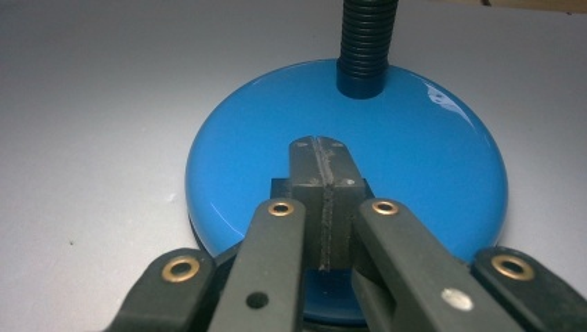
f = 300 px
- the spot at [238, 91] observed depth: 15.4 centimetres
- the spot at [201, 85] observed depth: 20.4 centimetres
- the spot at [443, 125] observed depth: 13.3 centimetres
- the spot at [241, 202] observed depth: 11.3 centimetres
